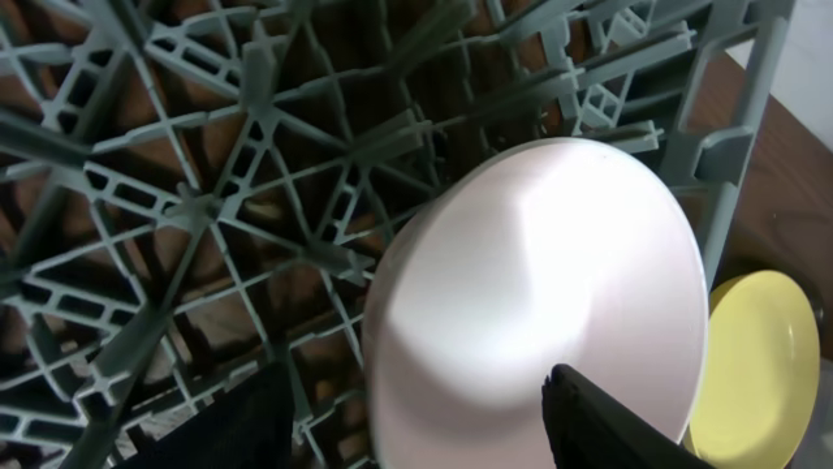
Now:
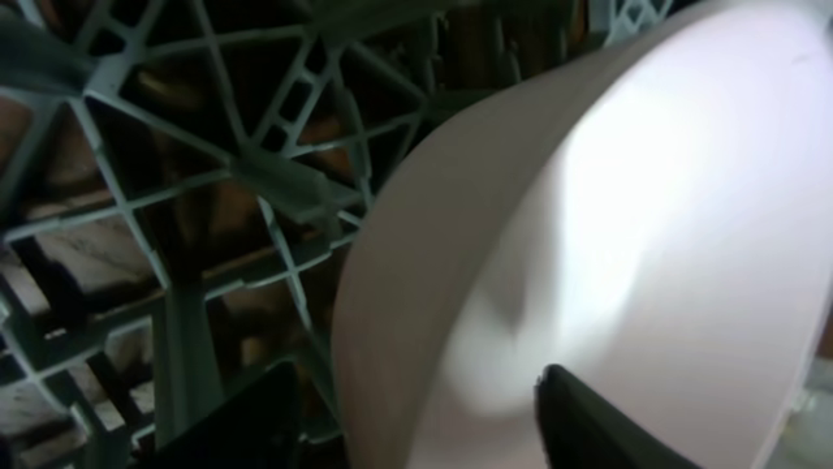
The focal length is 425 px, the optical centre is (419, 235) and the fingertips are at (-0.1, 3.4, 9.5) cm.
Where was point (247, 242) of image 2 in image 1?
[315, 307]
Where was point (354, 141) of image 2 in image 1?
[383, 227]
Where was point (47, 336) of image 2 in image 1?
[194, 379]
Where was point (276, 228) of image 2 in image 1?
[334, 294]
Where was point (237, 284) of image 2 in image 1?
[310, 336]
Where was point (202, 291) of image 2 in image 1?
[287, 342]
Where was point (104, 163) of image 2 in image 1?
[229, 259]
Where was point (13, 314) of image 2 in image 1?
[177, 361]
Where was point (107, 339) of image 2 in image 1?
[229, 377]
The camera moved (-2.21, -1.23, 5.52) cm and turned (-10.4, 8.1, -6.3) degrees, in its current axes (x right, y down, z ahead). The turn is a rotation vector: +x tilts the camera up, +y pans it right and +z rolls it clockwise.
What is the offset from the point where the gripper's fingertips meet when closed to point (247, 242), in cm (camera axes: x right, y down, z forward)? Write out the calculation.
In image 1: (315, 307)
Lens distortion: small
With the camera's turn undone = (315, 307) rotated by (10.4, -8.1, 6.3) degrees = (247, 215)
Disparity in y = 215 - 242 = -27 px
Pixels from centre = 215 - 235 = -20 px
Depth = (focal length * move down - pixels from centre * move ahead) / disparity = (425 * (-1.23) - (-20) * 5.52) / (-27) = (-522.75 - (-110.4)) / (-27) = -412.35 / (-27) = 15.3 cm
Right of the camera = (x - centre x) * depth / focal length = (247 - 419) * 15.3 / 425 = -6.2 cm
Down from the camera = (y - centre y) * depth / focal length = (242 - 235) * 15.3 / 425 = 0.3 cm
From the fingertips = (right, down, depth) - fingertips = (-6.2, 0.3, 15.3) - (-0.1, 3.4, 9.5) = (-6.1, -3.1, 5.8) cm
Would the fingertips close on that exact spot? no
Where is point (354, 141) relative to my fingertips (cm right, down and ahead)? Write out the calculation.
In image 1: (383, 227)
Lens distortion: small
With the camera's turn undone = (383, 227) rotated by (10.4, -8.1, 6.3) degrees = (325, 140)
Disparity in x = 325 - 354 = -29 px
Pixels from centre = 325 - 419 = -94 px
Depth = (focal length * move right - pixels from centre * move ahead) / disparity = (425 * (-2.21) - (-94) * 5.52) / (-29) = (-939.25 - (-518.88)) / (-29) = -420.37 / (-29) = 14.5 cm
Right of the camera = (x - centre x) * depth / focal length = (354 - 419) * 14.5 / 425 = -2.2 cm
Down from the camera = (y - centre y) * depth / focal length = (141 - 235) * 14.5 / 425 = -3.2 cm
From the fingertips = (right, down, depth) - fingertips = (-2.2, -3.2, 14.5) - (-0.1, 3.4, 9.5) = (-2.1, -6.6, 5.0) cm
Would the fingertips close on that exact spot? no
